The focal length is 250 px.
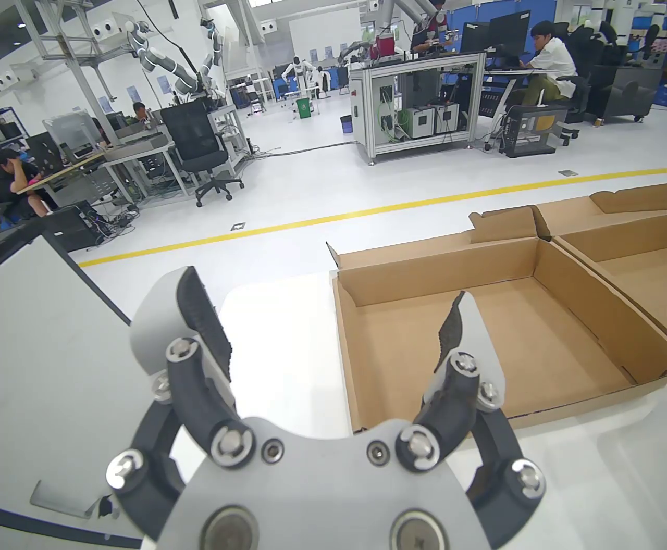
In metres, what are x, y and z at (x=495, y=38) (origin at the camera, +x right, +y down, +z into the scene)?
(1.698, -2.404, 2.244)

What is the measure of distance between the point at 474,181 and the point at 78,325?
2.694 meters

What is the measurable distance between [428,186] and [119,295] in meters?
2.708

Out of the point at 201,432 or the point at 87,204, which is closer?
the point at 201,432

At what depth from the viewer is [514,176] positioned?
7.083 feet

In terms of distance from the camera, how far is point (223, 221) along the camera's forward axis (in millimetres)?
2439

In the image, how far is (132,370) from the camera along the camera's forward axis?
497mm

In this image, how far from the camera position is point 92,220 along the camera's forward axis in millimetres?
2594

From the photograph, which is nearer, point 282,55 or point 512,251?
point 512,251

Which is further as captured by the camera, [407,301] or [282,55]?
[282,55]

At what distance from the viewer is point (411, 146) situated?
9.207ft

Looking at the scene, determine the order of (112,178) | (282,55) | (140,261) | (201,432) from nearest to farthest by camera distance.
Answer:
(201,432) < (140,261) < (112,178) < (282,55)

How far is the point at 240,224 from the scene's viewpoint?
91.62 inches

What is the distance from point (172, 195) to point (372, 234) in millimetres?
2930

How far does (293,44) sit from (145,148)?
14.463 ft

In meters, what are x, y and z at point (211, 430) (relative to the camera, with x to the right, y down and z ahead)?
(-0.030, 0.040, 0.064)

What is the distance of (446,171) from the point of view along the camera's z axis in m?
2.442

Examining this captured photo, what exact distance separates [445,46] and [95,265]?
4391 millimetres

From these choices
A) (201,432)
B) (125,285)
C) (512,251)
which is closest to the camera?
(201,432)

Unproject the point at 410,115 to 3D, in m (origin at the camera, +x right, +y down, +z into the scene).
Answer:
(0.946, -1.807, 2.684)

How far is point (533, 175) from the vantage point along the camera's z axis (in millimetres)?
2122

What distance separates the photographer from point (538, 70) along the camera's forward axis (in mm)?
2182

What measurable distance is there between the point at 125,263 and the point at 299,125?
427.5 centimetres
